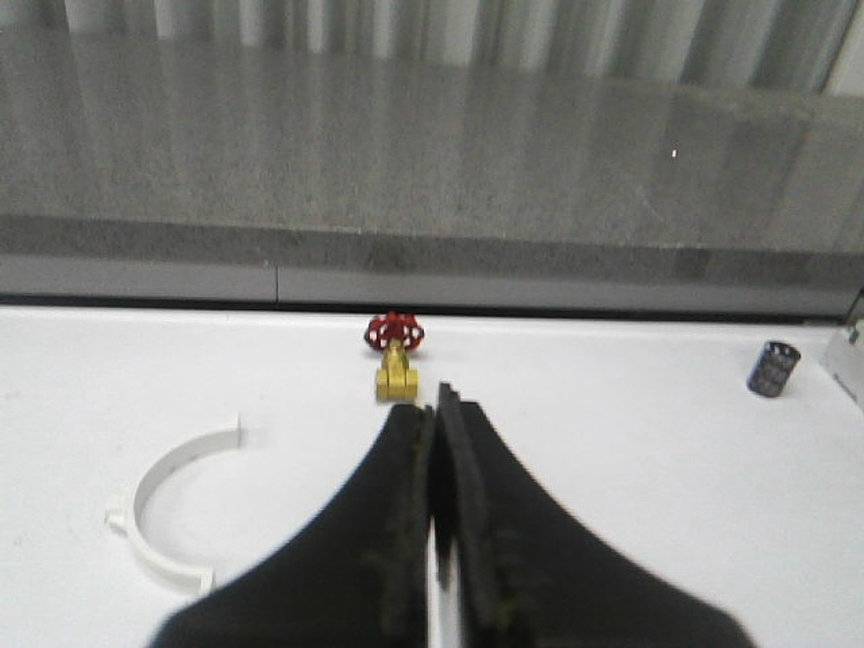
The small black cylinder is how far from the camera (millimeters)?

564

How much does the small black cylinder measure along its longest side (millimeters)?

51

